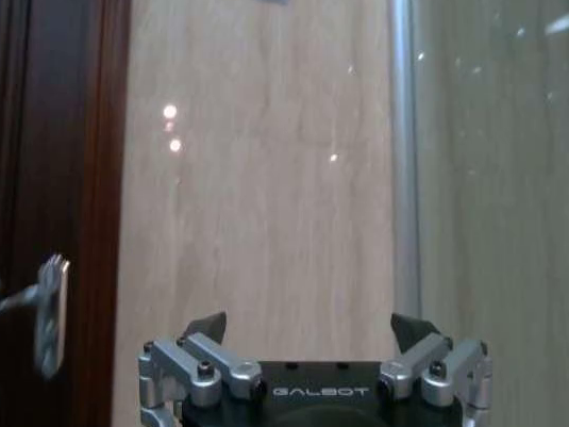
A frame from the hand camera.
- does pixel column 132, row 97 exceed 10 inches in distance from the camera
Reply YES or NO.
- YES.
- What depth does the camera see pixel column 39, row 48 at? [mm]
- Close to 617 millimeters.
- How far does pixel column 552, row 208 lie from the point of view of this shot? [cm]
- 80.3 centimeters or so.
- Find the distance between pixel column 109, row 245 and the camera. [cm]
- I'd estimate 51.8 centimeters.
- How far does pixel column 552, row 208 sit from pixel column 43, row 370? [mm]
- It's about 1083 millimeters.
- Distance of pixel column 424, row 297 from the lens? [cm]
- That's 66.9 centimeters.
